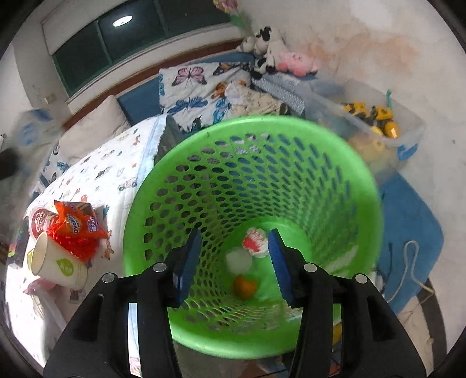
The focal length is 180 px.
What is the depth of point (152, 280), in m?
0.066
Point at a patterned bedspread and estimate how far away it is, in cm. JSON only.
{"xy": [111, 171], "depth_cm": 33.1}
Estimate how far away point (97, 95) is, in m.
1.308
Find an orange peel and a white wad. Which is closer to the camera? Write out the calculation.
Orange peel: pixel (245, 286), depth ≈ 30.0 cm
White wad: pixel (239, 260), depth ≈ 35.0 cm
Depths: 30.0 < 35.0
Answer: orange peel
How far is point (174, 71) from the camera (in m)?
0.902
